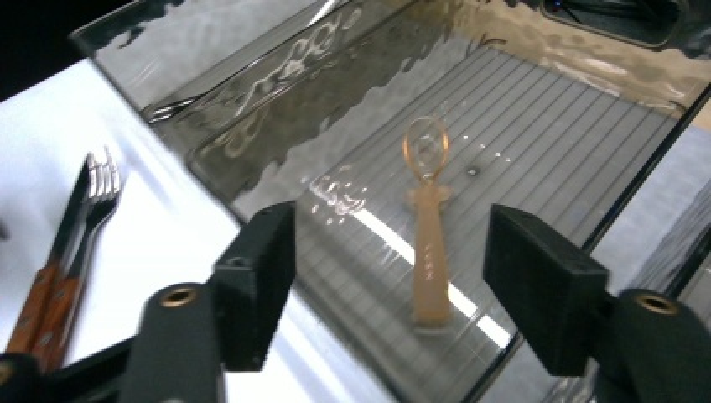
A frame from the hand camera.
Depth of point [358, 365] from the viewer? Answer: 17.8 centimeters
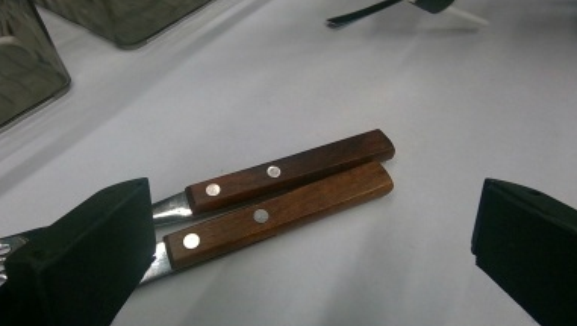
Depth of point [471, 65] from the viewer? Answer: 22.9 centimeters
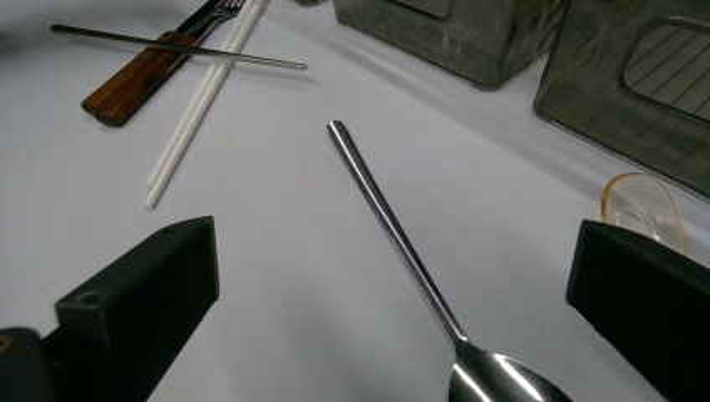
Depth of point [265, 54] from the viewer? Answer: 26.7 centimeters
